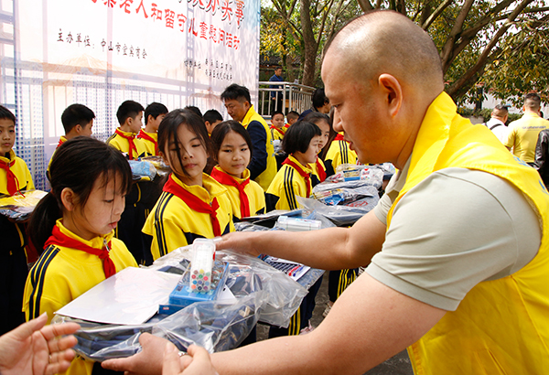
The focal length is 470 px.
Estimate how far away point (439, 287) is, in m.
0.634
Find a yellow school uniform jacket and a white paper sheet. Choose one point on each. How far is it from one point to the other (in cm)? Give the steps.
Yellow school uniform jacket: at (185, 219), depth ≈ 134.4 cm
White paper sheet: at (123, 297), depth ≈ 84.2 cm
Difference across the image ≈ 10.9 cm
Depth difference = 134.4 − 84.2 = 50.2 cm
Distance = √(difference across the image² + depth difference²) = √(10.9² + 50.2²) = 51.4 cm
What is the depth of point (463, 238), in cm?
62.8
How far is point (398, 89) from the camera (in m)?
0.744
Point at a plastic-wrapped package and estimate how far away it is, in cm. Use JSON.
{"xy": [202, 316], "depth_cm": 78.4}
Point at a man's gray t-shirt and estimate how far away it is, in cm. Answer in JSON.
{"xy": [454, 235], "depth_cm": 62.8}
